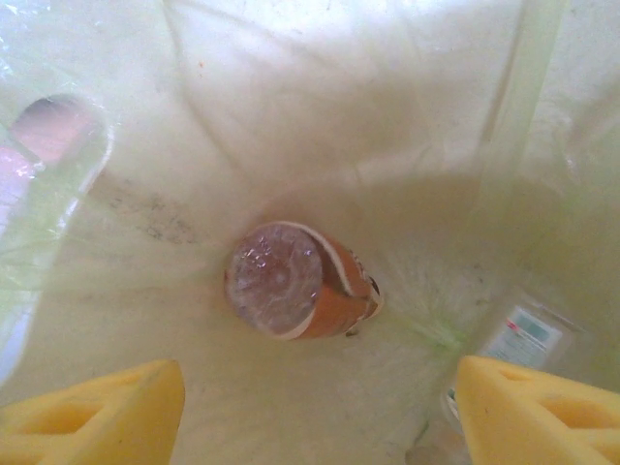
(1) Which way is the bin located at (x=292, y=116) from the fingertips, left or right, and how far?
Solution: left by 1.0 centimeters
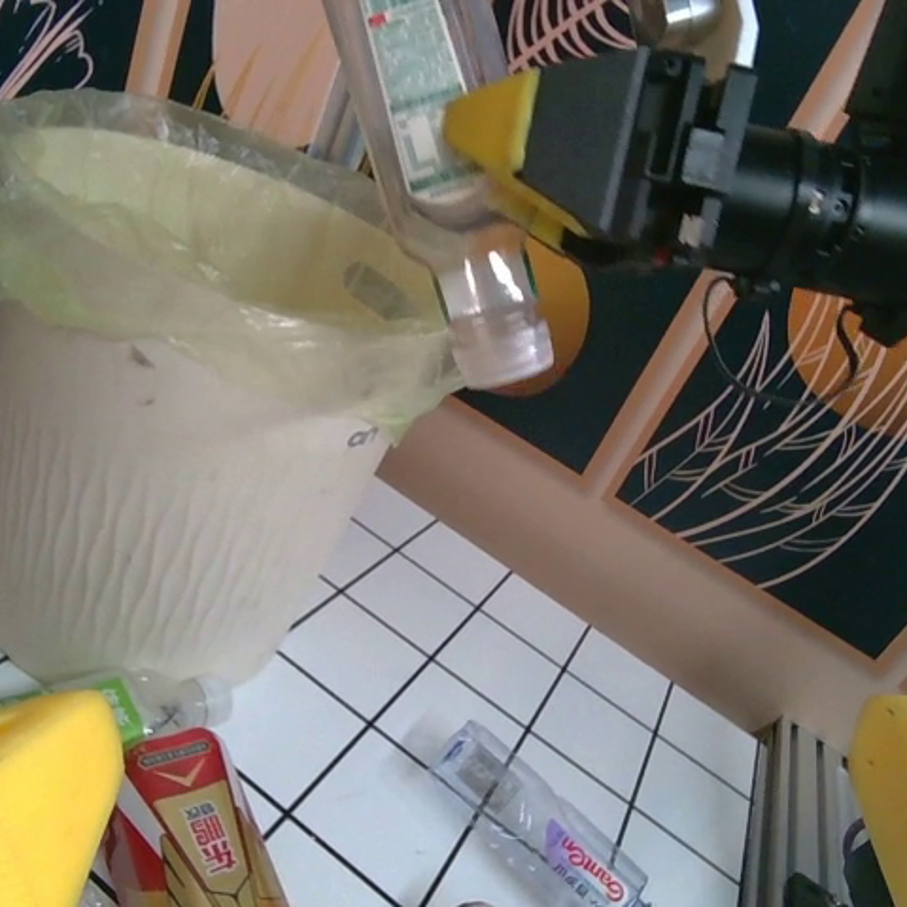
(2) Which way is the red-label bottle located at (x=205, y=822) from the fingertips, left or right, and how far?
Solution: left by 13.8 centimeters
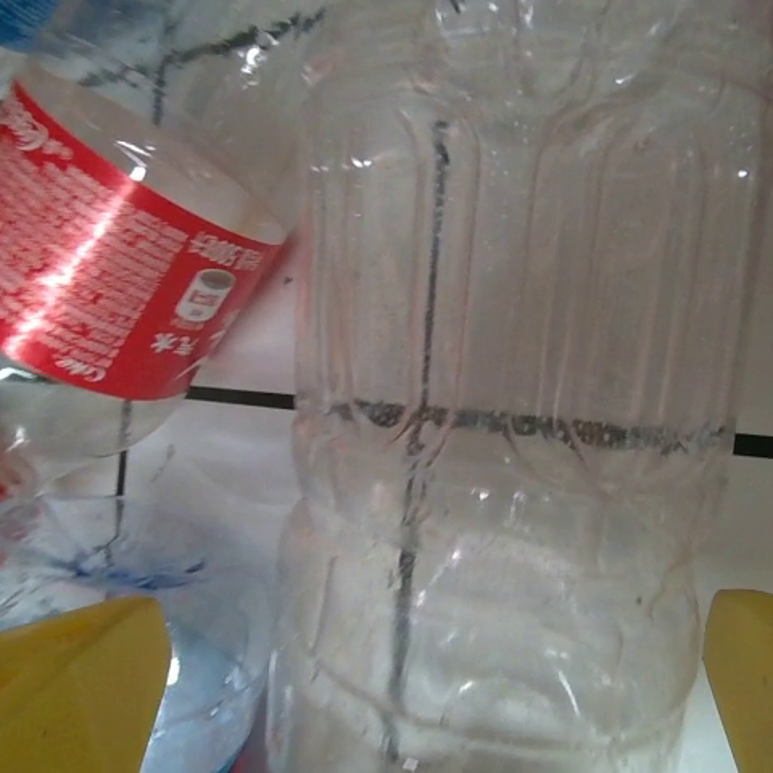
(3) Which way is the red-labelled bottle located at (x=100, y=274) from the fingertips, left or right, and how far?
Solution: left by 6.4 centimeters
